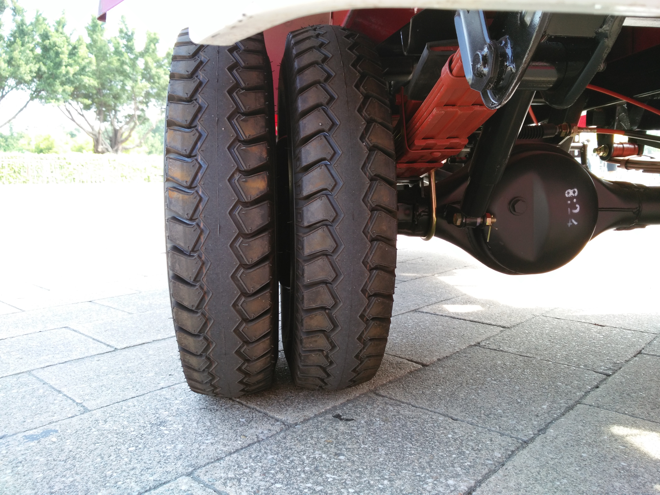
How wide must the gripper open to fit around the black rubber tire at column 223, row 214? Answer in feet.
0.6 ft
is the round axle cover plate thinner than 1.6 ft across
Yes
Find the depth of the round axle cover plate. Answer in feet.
5.3 ft
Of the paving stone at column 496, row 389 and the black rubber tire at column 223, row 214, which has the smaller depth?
The black rubber tire
